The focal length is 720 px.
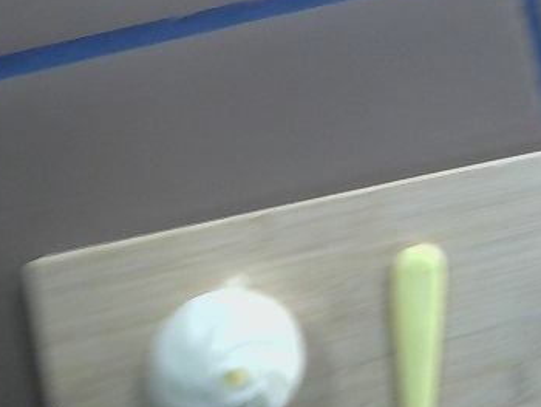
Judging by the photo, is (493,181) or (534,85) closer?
(493,181)

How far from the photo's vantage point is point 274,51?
1.079ft

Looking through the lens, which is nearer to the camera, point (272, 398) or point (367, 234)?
point (272, 398)

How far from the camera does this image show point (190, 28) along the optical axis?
0.322 m

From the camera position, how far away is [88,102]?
312mm

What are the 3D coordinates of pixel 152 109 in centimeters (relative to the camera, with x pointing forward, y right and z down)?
(31.7, -5.2, -4.1)

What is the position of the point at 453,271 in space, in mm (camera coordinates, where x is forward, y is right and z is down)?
(322, 82, 31)

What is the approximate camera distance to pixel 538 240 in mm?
331

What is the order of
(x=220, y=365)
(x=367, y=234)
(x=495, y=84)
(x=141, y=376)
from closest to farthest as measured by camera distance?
1. (x=220, y=365)
2. (x=141, y=376)
3. (x=367, y=234)
4. (x=495, y=84)

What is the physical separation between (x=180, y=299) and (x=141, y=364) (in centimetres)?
3.1

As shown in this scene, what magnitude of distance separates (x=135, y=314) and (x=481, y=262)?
0.511 feet

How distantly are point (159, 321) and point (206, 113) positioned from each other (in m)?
0.093

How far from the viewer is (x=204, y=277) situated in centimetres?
30.1

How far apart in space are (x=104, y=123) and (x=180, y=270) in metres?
0.072

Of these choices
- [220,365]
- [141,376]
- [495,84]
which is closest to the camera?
[220,365]

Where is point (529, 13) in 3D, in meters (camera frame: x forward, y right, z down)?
(0.355, 0.127, -0.093)

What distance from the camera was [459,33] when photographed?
0.348 meters

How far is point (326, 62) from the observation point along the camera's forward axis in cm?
33.3

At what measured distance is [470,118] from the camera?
34.6 centimetres

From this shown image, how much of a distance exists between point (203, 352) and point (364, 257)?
0.284 ft

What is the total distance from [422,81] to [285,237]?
0.338ft

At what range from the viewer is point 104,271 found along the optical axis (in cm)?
29.5

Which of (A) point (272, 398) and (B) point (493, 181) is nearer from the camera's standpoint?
(A) point (272, 398)
